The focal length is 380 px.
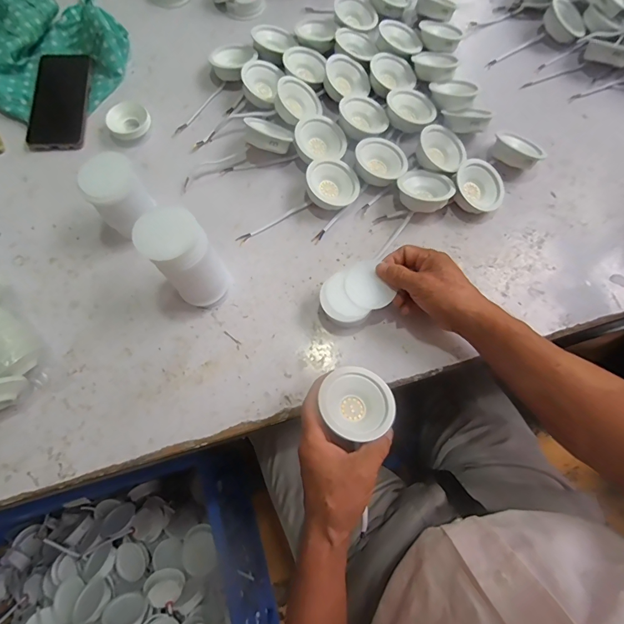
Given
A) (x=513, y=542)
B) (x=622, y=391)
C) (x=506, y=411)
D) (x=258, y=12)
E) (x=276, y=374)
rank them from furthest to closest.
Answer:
(x=258, y=12) → (x=506, y=411) → (x=276, y=374) → (x=622, y=391) → (x=513, y=542)

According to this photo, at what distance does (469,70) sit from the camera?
61.1 centimetres

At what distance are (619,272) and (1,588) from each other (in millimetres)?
1332

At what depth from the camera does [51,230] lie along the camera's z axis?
19.73 inches

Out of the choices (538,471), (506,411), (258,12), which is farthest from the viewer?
(258,12)

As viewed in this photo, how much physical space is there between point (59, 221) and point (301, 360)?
370 millimetres

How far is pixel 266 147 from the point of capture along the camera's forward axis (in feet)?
1.64

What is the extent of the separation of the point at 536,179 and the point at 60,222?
641mm

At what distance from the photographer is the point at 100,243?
1.613 feet

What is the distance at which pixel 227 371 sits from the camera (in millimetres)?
443

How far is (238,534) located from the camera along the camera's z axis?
86.4cm

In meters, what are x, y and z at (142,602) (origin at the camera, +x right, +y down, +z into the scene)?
(-0.309, 0.530, 0.698)

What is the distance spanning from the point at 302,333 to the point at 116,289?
0.781ft

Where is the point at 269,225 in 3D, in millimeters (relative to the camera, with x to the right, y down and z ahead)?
(-56, -114, 504)

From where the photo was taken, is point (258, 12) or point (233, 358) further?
point (258, 12)

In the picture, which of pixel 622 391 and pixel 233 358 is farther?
pixel 233 358

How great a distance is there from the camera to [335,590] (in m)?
0.32

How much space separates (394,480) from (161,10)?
827 millimetres

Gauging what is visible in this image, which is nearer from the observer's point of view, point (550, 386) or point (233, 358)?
point (550, 386)

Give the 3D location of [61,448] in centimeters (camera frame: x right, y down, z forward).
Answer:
(-27.2, 14.9, 41.6)

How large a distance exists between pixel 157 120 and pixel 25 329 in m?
0.34

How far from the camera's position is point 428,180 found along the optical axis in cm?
50.0

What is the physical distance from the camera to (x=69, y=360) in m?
0.44
